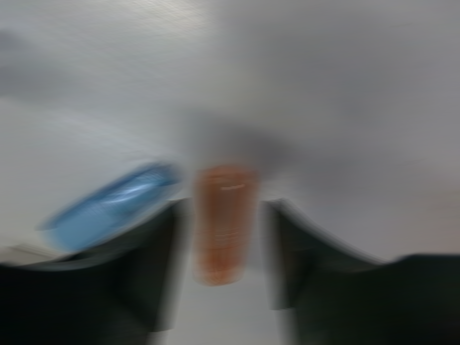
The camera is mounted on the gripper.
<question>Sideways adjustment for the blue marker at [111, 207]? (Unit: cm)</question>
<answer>left by 6.3 cm</answer>
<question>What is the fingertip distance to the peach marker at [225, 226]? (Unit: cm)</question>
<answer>1.9 cm</answer>
